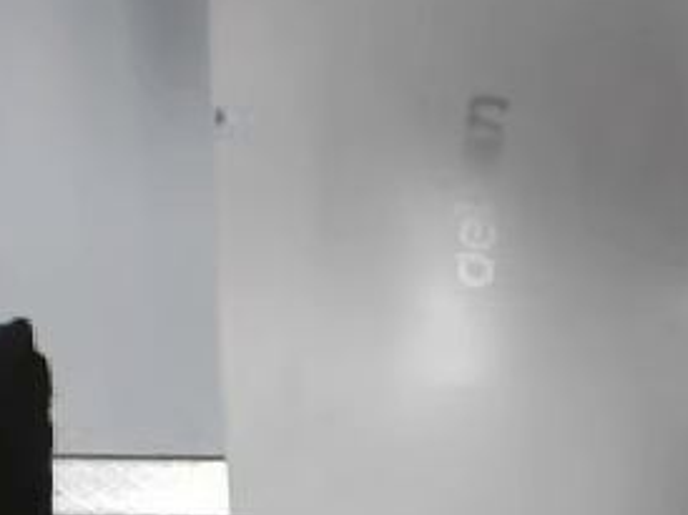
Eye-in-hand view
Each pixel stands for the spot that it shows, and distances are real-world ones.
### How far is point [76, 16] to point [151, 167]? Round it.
1 inch

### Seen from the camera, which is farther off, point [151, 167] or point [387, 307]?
Point [151, 167]

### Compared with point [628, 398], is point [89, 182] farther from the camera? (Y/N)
Y

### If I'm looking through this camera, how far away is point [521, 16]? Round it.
5 inches

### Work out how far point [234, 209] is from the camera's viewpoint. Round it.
6 inches

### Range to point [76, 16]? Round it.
7 inches

